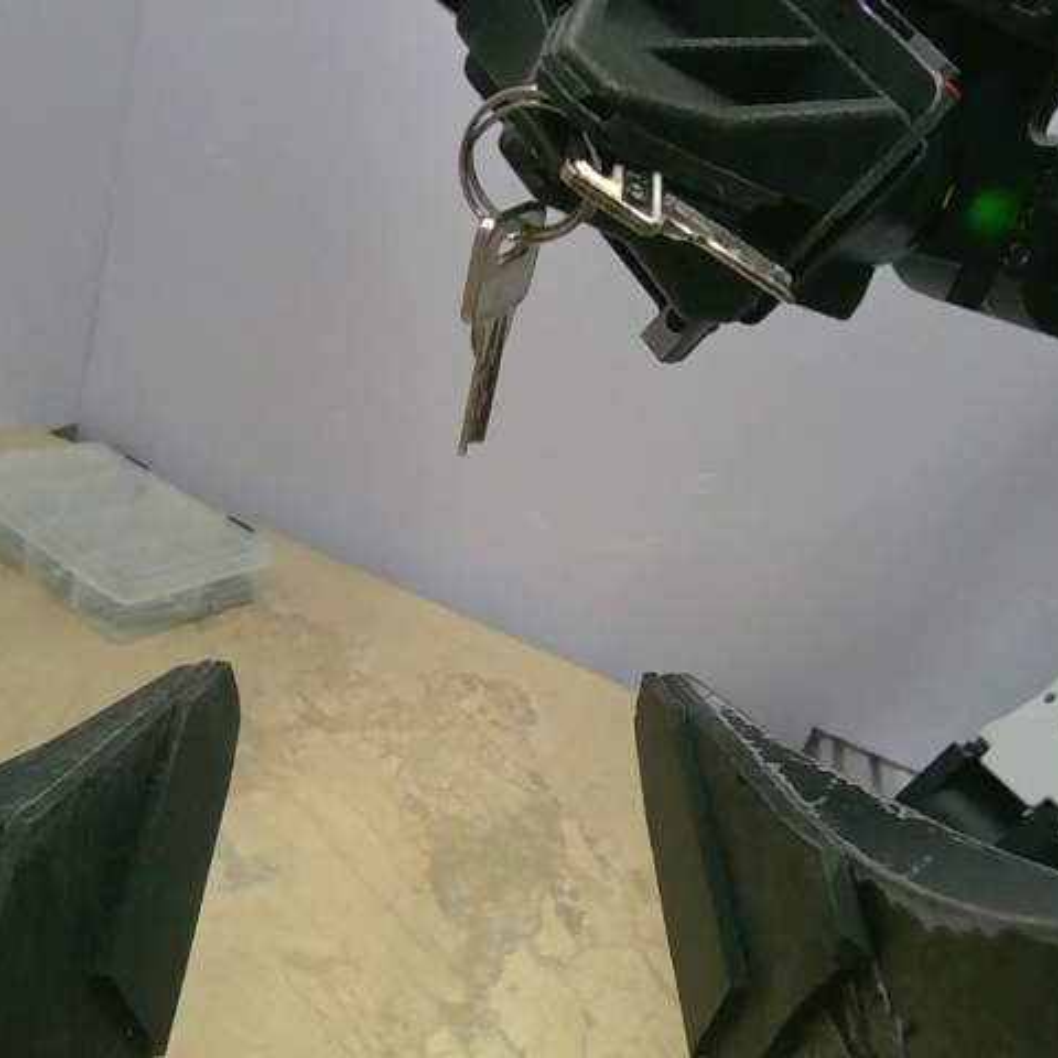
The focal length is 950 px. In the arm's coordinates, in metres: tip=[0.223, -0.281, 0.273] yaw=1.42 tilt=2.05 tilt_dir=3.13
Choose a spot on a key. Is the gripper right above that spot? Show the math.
Key: pixel (505, 258)
Where the gripper would land: (433, 692)
Gap right in the image ≈ -0.007 m (measured in the arm's xy plane; from this camera angle, the point appears right of the landing spot)
Gap up in the image ≈ 0.011 m
Image right, in the arm's axes = (cos(yaw), sin(yaw)) = (cos(1.42), sin(1.42)) = (0.150, 0.989)
Image up, in the arm's axes = (-sin(yaw), cos(yaw)) = (-0.989, 0.150)
Move = gap right × image right + gap up × image up = -0.007 × (0.150, 0.989) + 0.011 × (-0.989, 0.150) = (-0.012, -0.005) m
New position = tip + move = (0.223, -0.281) + (-0.012, -0.005) = (0.211, -0.286) m
Length of the move = √((-0.012)² + (-0.005)²) = 0.013 m
Lined up (within 0.02 m)? 0.013 < 0.02, so yes
